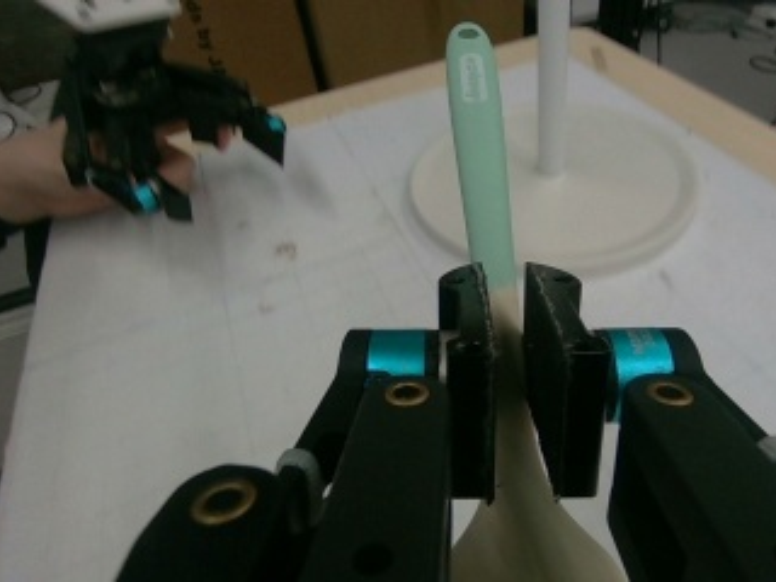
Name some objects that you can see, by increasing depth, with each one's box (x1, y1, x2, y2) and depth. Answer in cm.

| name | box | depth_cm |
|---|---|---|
| black electronic device | [56, 19, 286, 221] | 32.8 |
| white round stand | [410, 104, 698, 274] | 36.8 |
| cardboard box | [162, 0, 318, 104] | 167.1 |

